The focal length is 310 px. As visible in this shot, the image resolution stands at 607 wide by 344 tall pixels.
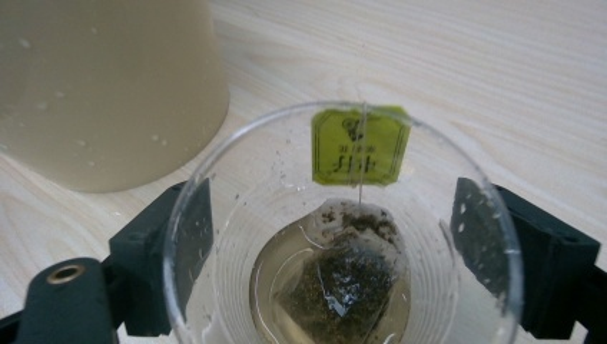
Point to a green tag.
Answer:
[361, 145]

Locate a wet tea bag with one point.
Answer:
(341, 285)

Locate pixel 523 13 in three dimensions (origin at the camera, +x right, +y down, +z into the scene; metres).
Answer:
(0.192, -0.138, 0.268)

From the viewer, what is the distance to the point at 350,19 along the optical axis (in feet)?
0.89

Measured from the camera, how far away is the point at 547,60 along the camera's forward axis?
23.3 centimetres

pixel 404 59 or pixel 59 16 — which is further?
pixel 404 59

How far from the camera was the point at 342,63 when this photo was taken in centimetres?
23.7

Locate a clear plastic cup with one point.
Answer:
(236,215)

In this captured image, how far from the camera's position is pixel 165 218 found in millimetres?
71

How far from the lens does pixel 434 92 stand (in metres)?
0.22

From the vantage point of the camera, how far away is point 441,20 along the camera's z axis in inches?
10.48

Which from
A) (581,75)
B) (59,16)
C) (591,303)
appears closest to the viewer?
(591,303)

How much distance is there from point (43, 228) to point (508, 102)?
297mm

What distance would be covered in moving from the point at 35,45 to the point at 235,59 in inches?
5.98

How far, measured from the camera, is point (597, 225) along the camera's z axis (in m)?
0.16

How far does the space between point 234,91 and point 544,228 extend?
0.20 metres

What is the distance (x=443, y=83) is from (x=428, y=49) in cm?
4.0

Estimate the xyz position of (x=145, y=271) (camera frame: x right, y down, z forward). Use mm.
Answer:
(-32, 20, 63)

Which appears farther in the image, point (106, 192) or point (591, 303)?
point (106, 192)

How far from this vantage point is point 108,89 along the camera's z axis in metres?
0.13
